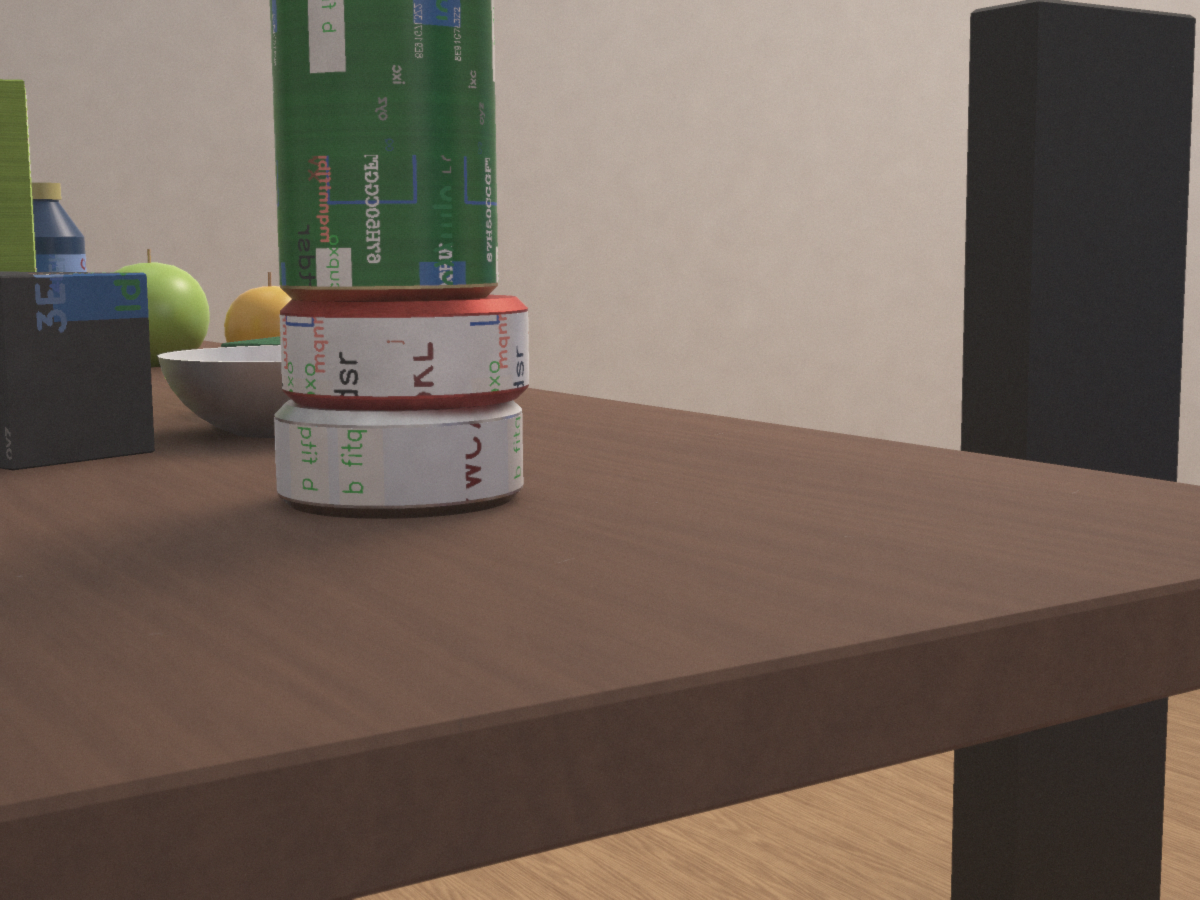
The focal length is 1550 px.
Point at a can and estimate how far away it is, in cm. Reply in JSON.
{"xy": [398, 460], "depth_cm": 49.8}
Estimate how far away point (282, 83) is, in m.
0.503
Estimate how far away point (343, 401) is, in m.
0.502
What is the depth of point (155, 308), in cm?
111.9
